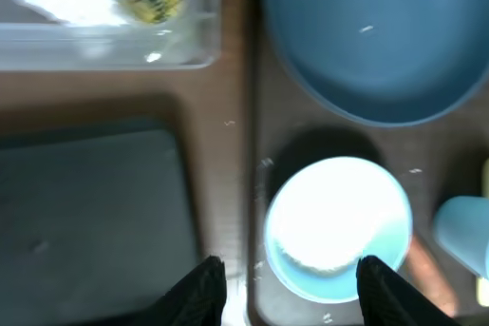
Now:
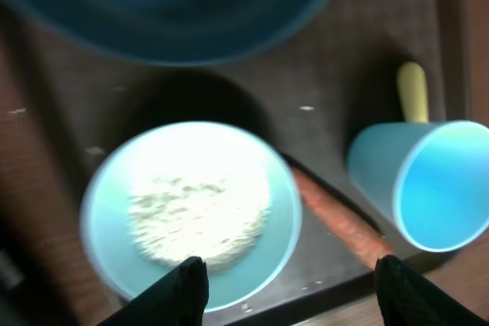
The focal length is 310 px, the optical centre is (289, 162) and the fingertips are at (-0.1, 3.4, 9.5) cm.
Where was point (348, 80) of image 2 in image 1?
[448, 158]
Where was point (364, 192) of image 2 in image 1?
[452, 243]
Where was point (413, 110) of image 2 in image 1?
out of view
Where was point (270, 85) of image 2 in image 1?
[395, 147]
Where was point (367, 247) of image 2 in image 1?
[441, 290]
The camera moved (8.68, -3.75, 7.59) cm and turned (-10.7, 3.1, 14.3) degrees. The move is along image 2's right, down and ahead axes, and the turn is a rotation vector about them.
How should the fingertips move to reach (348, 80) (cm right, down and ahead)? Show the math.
In image 1: (448, 158)
Lens distortion: small
Without the rotation = (448, 158) rotated by (10.7, -3.1, -14.3) degrees = (419, 63)
Disparity in x = 419 - 348 = 71 px
Pixels from centre = 419 - 289 = 130 px
Depth = (focal length × move right - pixels from centre × move ahead) / disparity = (310 × 8.68 - 130 × 7.59) / 71 = (2690.8 - 986.7) / 71 = 1704.1 / 71 = 24.0 cm
Right of the camera = (x - centre x) × depth / focal length = (348 - 289) × 24.0 / 310 = 4.6 cm
Down from the camera = (y - centre y) × depth / focal length = (80 - 162) × 24.0 / 310 = -6.3 cm
From the fingertips = (right, down, depth) - fingertips = (4.6, -6.3, 24.0) - (-0.1, 3.4, 9.5) = (4.7, -9.7, 14.5) cm
Between the fingers? no
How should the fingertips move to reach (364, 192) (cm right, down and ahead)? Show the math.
In image 1: (452, 243)
Lens distortion: small
Without the rotation = (452, 243) rotated by (10.7, -3.1, -14.3) degrees = (436, 144)
Disparity in x = 436 - 364 = 72 px
Pixels from centre = 436 - 289 = 147 px
Depth = (focal length × move right - pixels from centre × move ahead) / disparity = (310 × 8.68 - 147 × 7.59) / 72 = (2690.8 - 1115.73) / 72 = 1575.07 / 72 = 21.9 cm
Right of the camera = (x - centre x) × depth / focal length = (364 - 289) × 21.9 / 310 = 5.3 cm
Down from the camera = (y - centre y) × depth / focal length = (192 - 162) × 21.9 / 310 = 2.1 cm
From the fingertips = (right, down, depth) - fingertips = (5.3, 2.1, 21.9) - (-0.1, 3.4, 9.5) = (5.4, -1.3, 12.4) cm
Between the fingers? no
